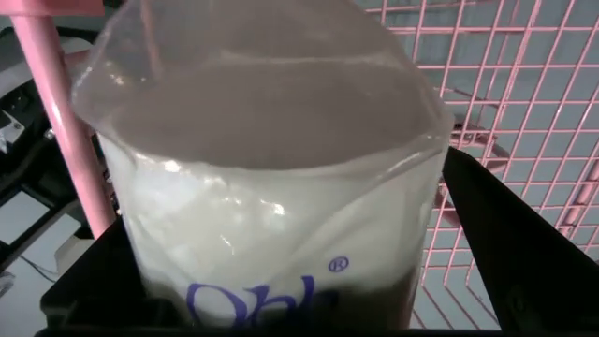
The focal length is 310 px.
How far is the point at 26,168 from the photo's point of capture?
0.632 meters

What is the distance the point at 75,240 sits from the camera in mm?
762

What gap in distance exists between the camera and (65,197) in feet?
2.210

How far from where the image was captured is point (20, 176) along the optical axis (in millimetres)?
631

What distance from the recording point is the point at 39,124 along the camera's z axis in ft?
2.066

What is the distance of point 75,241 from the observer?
76.1 cm

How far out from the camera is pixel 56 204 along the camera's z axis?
0.657m

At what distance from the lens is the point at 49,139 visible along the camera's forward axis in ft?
2.078

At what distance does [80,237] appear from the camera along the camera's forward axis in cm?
76.4
